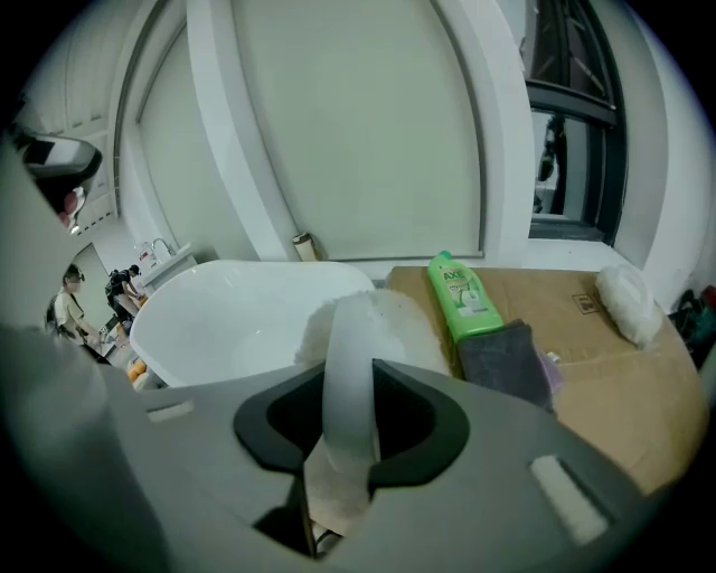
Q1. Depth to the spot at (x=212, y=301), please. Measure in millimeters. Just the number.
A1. 869

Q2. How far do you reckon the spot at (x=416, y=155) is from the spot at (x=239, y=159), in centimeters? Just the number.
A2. 69.1

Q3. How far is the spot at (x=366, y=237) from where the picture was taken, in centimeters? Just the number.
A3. 73.3

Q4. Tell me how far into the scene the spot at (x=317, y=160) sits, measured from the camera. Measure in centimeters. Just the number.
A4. 58.2

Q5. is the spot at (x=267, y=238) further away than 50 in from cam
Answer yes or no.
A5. no

